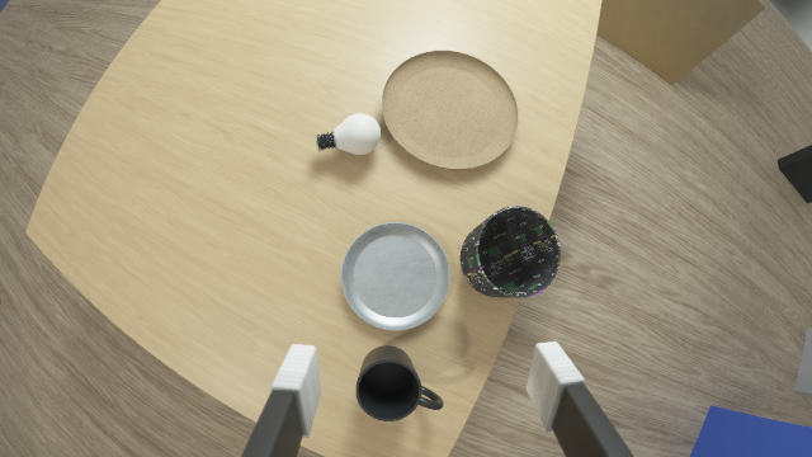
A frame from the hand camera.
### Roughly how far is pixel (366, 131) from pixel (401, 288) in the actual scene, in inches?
8.2 inches

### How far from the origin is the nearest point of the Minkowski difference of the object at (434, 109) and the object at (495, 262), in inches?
3.0 inches

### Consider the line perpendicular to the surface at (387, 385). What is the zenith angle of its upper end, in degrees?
0°

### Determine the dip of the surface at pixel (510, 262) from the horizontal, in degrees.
0°

